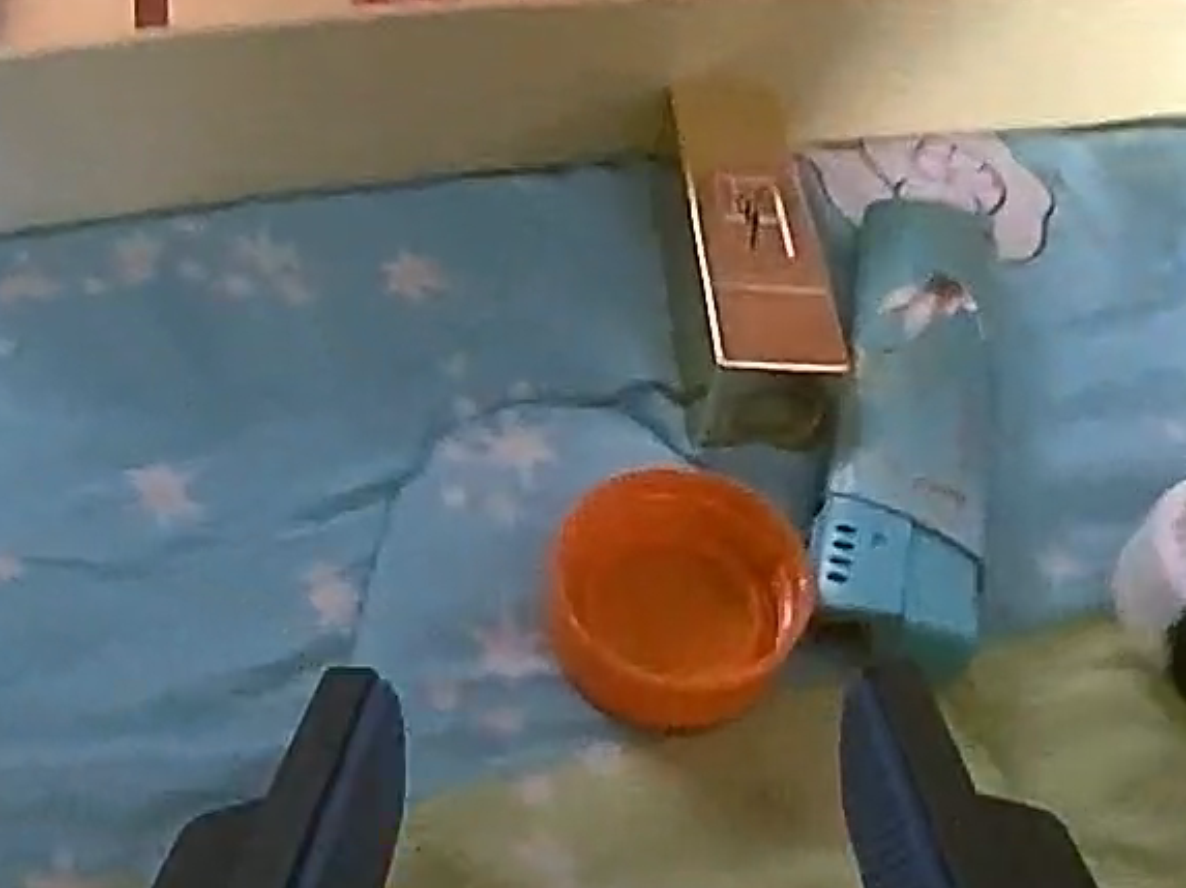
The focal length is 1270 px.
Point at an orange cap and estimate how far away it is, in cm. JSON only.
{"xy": [677, 597], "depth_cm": 14.8}
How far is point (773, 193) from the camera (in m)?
0.186
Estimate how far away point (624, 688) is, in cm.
13.8
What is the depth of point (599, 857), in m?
0.131
